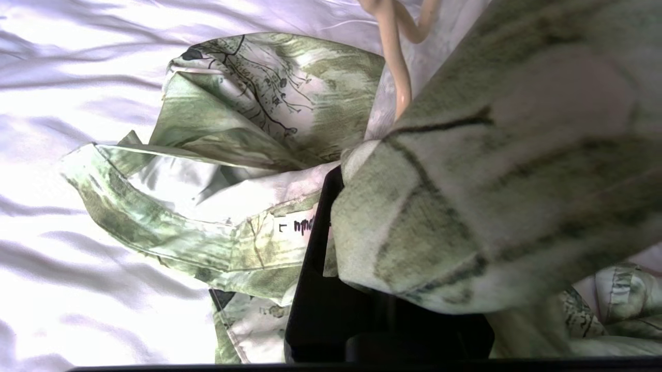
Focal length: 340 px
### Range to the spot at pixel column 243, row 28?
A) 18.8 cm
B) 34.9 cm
B

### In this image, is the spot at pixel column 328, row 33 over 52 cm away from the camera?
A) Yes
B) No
B

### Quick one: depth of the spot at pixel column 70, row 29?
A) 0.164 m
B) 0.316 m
B

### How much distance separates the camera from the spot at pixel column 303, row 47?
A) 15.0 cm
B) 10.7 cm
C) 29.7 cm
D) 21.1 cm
C

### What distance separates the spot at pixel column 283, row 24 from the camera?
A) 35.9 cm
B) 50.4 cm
A

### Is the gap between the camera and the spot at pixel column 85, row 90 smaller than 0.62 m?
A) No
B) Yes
B

